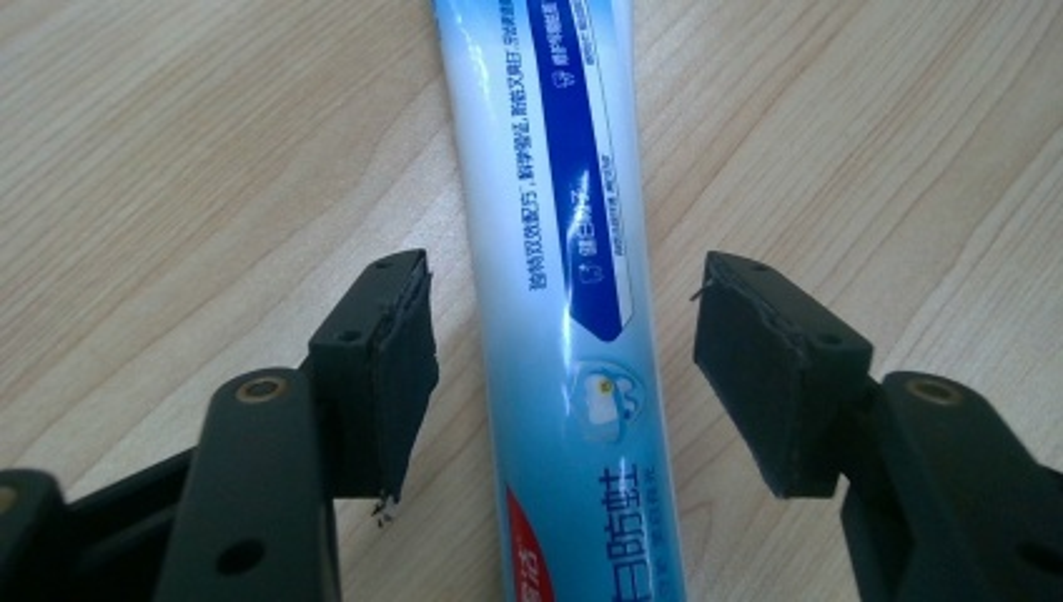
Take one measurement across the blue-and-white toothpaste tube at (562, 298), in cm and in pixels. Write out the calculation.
Actual size ≈ 3.5 cm
Edge pixels: (483, 306), (647, 291)
Apparent size = √((647 − 483)² + (306 − 291)²) = 165 px
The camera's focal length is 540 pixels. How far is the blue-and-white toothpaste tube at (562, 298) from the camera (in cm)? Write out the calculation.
Distance = focal length × actual size / apparent size = 540 × 3.5 / 165 = 11.5 cm
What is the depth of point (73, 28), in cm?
14.4
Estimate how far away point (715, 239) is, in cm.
14.7
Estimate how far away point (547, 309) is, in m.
0.110
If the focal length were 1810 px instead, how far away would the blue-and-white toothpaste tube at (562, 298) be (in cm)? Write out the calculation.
Distance = focal length × actual size / apparent size = 1810 × 3.5 / 165 = 38.4 cm
